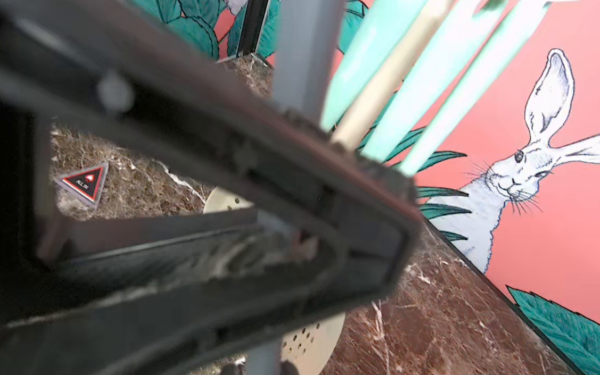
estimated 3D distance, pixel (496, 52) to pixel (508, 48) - 0.004 m.
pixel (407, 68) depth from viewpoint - 0.187 m.
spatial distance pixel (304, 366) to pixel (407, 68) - 0.256 m.
